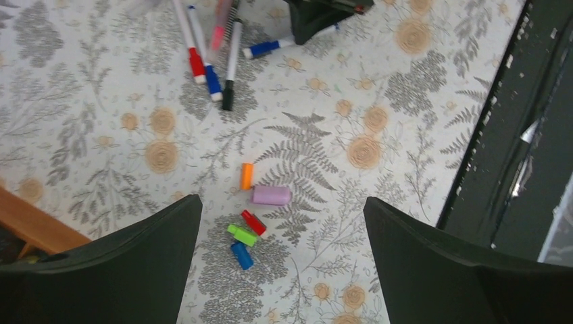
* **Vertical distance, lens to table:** 34.1 cm.
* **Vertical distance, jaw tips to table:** 19.3 cm.
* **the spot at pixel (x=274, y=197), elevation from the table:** 2.0 cm.
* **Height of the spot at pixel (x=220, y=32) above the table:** 1.8 cm.
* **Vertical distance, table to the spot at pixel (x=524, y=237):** 0.0 cm.
